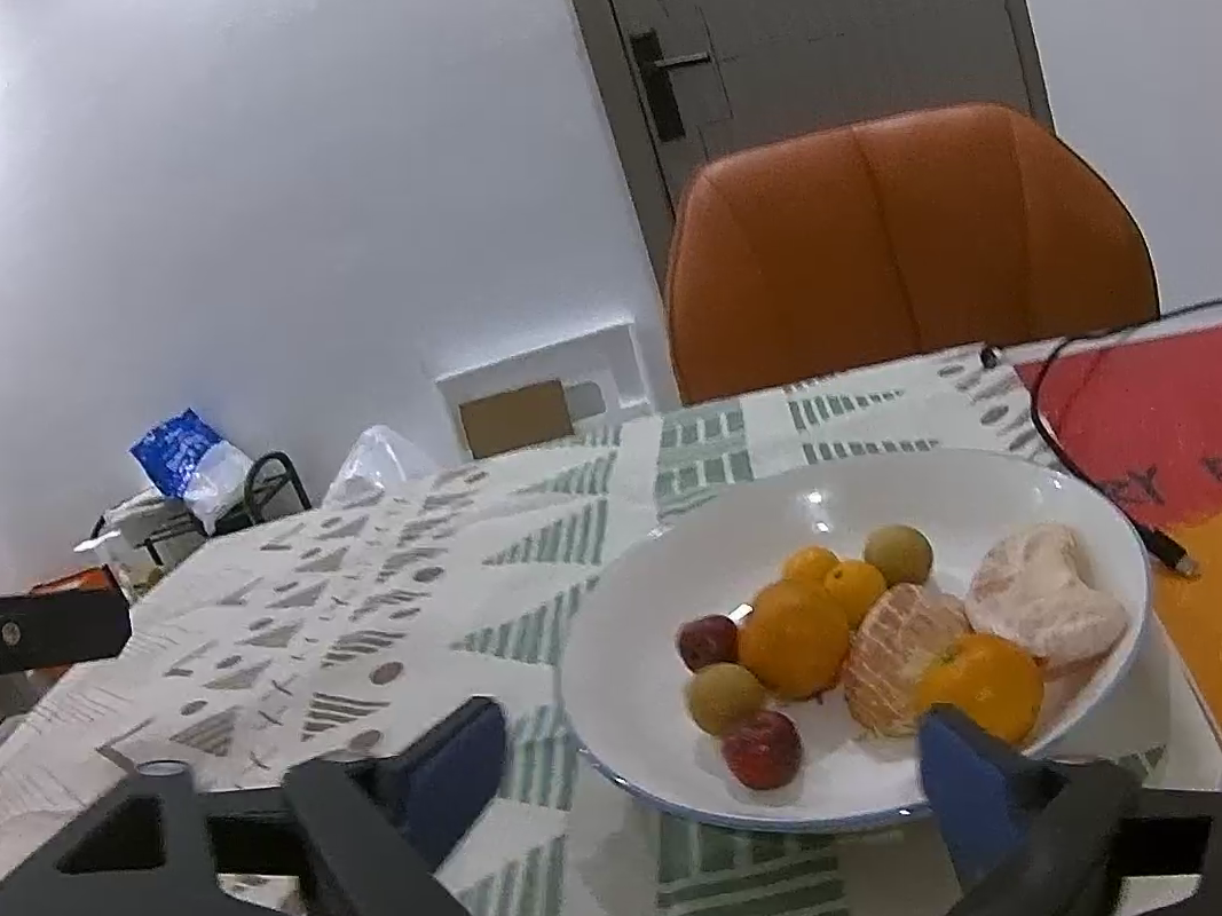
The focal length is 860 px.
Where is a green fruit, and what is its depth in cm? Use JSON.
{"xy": [718, 695], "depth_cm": 27.2}
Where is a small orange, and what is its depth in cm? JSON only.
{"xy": [992, 680], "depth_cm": 22.9}
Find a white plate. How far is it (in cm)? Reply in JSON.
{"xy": [623, 674], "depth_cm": 30.2}
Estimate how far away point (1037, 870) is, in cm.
6.8
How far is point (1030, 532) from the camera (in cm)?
30.2
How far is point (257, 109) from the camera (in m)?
1.56
